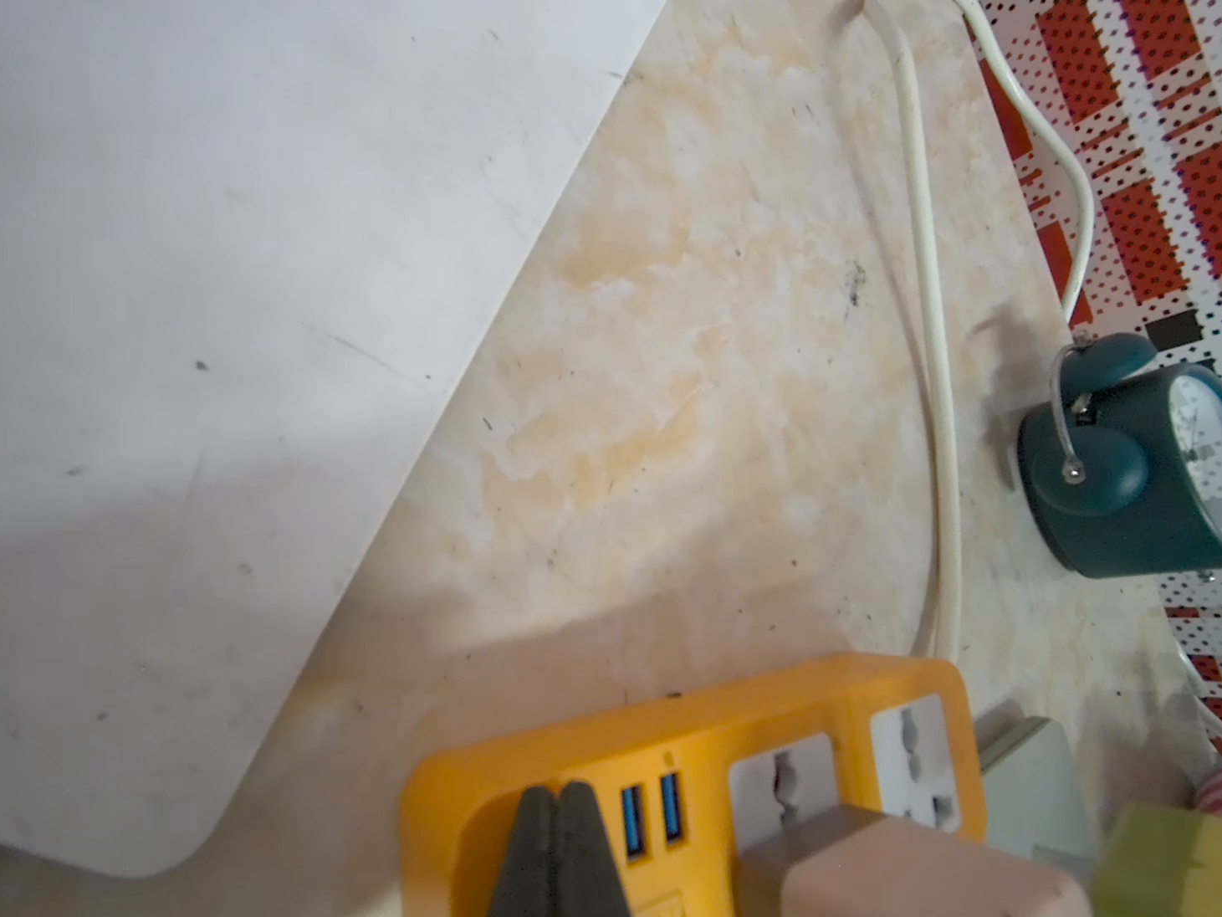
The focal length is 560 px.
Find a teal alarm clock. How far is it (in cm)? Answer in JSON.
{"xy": [1132, 448], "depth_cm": 22.8}
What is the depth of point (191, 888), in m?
0.096
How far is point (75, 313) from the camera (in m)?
0.089
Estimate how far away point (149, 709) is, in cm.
8.6
